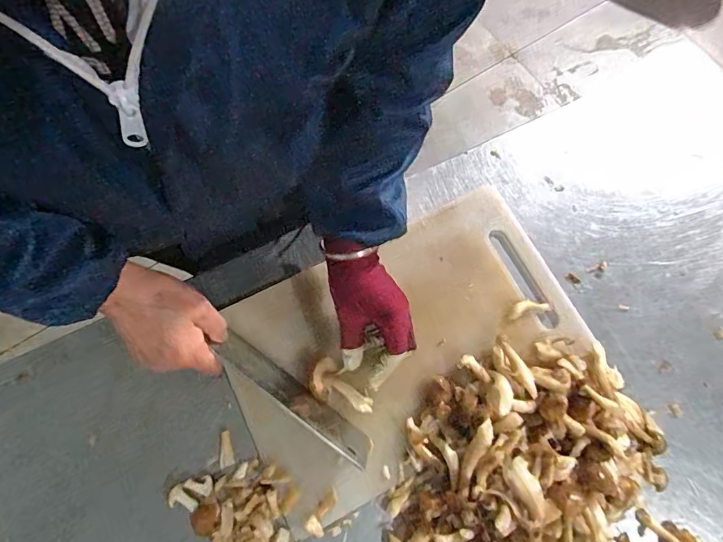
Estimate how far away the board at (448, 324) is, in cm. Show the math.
Endpoints: (253, 442), (538, 252)
Actual size ≈ 39.0 cm
Size in pixels = sqrt((538 - 253)^2 + (442 - 252)^2) = 343 px
Focal length ≈ 450 px
Depth = focal length * actual size / size in pixels = 450 * 39.0 / 343 = 51.2 cm
